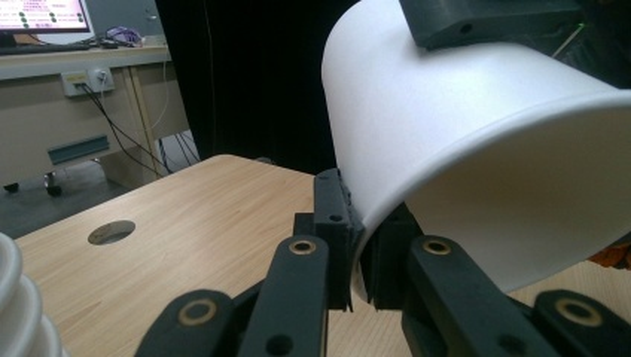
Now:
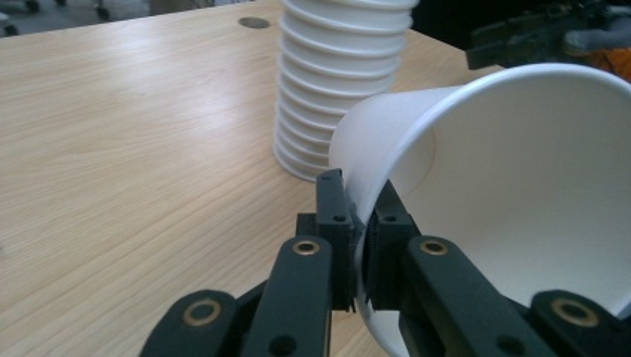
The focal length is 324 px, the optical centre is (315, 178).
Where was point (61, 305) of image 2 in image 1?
out of view
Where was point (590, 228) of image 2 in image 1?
out of view
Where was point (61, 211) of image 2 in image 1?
out of view
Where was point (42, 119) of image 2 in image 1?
out of view
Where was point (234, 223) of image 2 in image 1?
out of view
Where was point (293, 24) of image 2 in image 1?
out of view
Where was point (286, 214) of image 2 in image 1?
out of view
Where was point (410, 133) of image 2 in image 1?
moved
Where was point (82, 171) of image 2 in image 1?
out of view
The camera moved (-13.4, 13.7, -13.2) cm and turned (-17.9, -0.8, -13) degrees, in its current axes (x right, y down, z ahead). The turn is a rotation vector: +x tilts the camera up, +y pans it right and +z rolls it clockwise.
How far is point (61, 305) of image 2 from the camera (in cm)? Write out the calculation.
Same point in image 1: out of view, so can't triangulate
Depth by eye ≈ 17.6 cm
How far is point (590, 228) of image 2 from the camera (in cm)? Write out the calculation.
Same point in image 1: out of view, so can't triangulate
Depth by eye ≈ 11.7 cm
